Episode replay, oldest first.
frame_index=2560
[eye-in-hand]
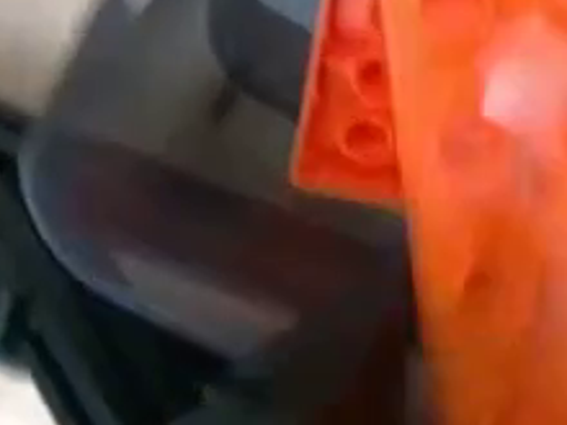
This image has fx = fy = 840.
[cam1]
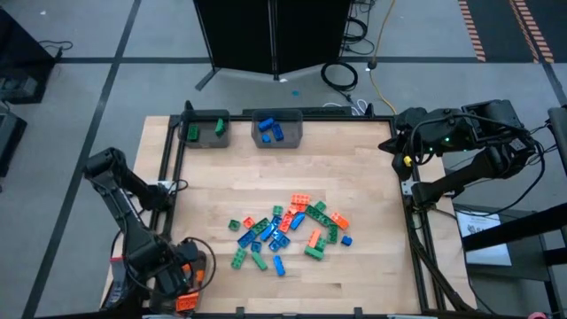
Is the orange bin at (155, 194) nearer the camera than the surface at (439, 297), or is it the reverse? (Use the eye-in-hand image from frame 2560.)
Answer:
the surface at (439, 297)
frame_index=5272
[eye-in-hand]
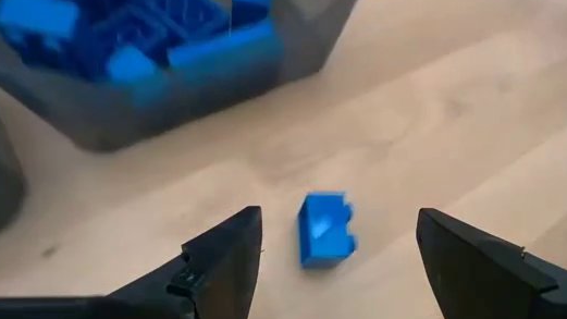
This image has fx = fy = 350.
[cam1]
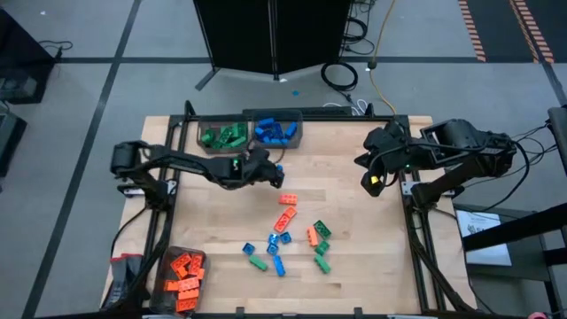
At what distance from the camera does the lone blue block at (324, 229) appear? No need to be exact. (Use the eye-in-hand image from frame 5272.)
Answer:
17 centimeters
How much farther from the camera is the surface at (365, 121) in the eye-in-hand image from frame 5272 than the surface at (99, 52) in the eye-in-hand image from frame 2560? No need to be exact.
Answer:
10 centimeters
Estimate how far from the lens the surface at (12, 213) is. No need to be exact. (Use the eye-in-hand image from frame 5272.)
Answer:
19 centimeters
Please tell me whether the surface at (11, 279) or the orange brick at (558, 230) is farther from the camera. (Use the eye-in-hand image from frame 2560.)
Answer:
the surface at (11, 279)
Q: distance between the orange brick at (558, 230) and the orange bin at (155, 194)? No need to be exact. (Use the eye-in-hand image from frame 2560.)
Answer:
9 centimeters
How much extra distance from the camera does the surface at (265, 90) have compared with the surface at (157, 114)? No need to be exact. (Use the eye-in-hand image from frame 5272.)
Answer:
4 centimeters
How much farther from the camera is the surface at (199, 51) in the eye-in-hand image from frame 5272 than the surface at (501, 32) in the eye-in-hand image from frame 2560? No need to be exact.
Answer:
11 centimeters
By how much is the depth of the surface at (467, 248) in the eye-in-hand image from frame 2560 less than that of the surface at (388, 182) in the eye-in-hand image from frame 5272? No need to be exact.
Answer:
13 centimeters
